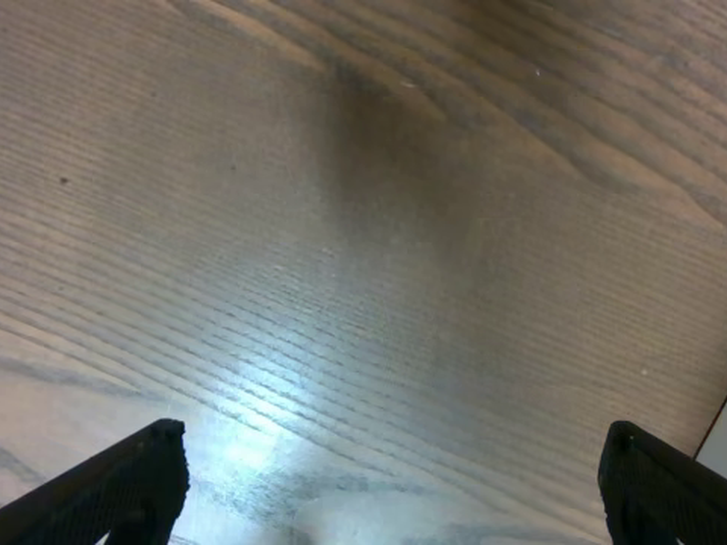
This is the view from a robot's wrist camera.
- what is distance of the spot at (502, 217) to the camera
(1) 17 in (2) 28 in (3) 10 in (4) 6 in
- (3)
- Judging from the image, how far is the spot at (379, 382) from the spot at (502, 217)?
(1) 4 in (2) 2 in
- (1)
- how much further is the spot at (686, 394) than the spot at (626, 476) from the cam
(1) 7 in (2) 15 in (3) 32 in (4) 3 in
- (1)
